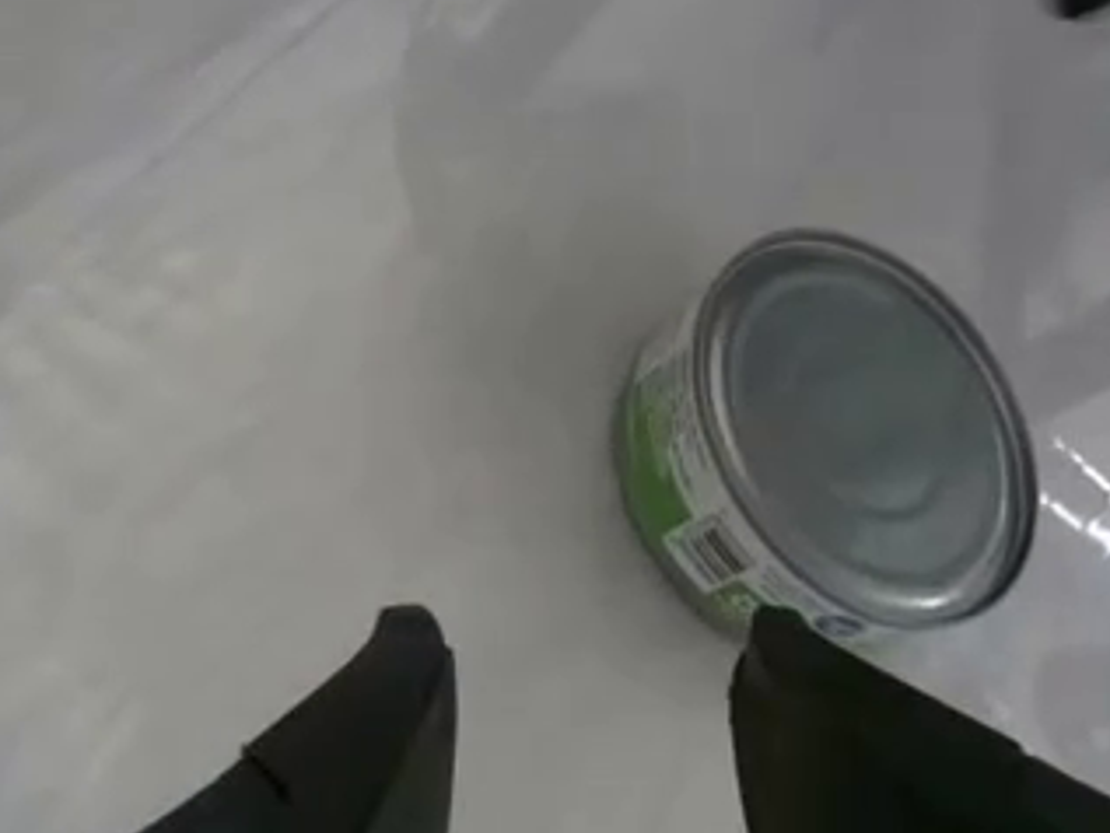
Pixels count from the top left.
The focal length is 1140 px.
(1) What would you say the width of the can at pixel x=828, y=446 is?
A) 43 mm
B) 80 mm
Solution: B)
